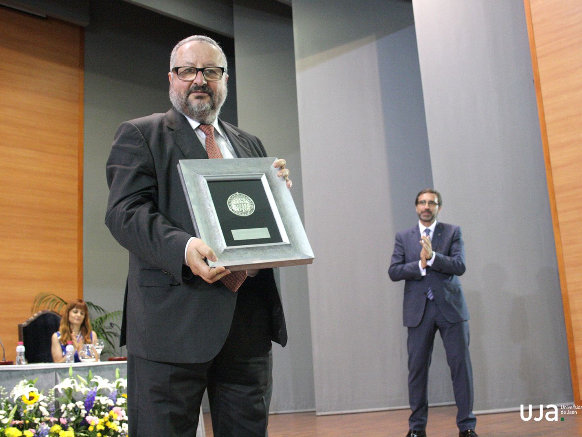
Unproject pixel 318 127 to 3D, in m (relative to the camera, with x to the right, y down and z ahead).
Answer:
(0.26, -0.88, 5.71)

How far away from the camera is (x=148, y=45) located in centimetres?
729

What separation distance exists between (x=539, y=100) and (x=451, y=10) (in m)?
1.03

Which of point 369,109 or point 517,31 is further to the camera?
point 369,109

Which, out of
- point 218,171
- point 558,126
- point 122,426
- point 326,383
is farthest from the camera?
point 326,383

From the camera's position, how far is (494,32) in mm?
4764

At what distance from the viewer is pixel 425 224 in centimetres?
398

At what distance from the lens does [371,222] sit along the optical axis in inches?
218

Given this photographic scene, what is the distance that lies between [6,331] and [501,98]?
499 centimetres

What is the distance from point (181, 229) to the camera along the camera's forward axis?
131 cm

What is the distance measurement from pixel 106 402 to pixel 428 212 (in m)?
2.30

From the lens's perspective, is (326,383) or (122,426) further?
(326,383)

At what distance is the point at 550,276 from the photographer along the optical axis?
4.50 m

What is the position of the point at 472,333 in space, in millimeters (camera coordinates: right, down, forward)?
(1367, 862, 4484)

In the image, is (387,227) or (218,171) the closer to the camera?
(218,171)

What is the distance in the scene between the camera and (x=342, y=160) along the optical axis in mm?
5634

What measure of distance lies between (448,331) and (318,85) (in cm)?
300

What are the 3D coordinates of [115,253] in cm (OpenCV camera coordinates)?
(-195, 40, 660)

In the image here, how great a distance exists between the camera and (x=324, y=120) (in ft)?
18.8

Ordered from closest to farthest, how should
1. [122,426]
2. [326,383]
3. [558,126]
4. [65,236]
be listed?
[122,426] < [558,126] < [326,383] < [65,236]

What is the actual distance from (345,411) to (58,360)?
97.0 inches

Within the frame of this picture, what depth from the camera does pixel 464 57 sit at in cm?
478

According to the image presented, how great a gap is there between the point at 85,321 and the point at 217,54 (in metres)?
3.71
